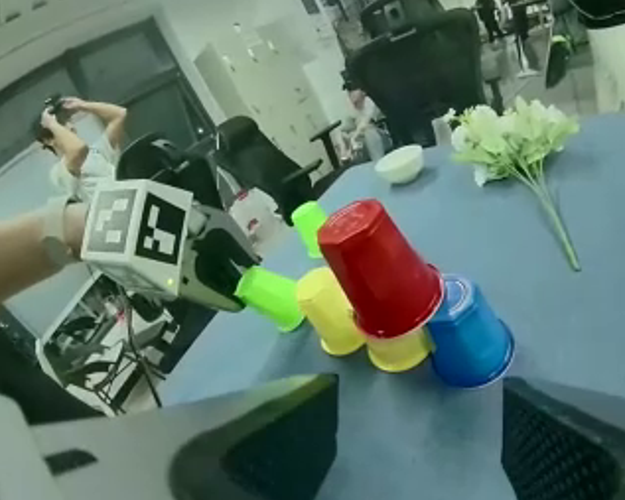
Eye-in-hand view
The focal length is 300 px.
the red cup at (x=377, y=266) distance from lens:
7.0 inches
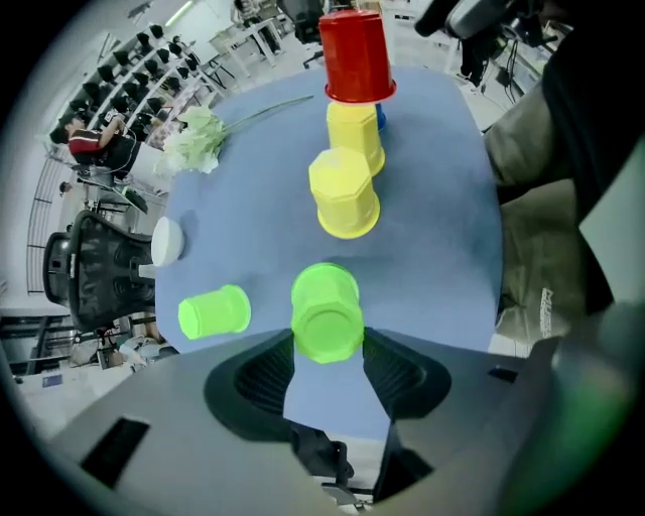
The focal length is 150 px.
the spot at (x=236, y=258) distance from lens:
8.4 inches
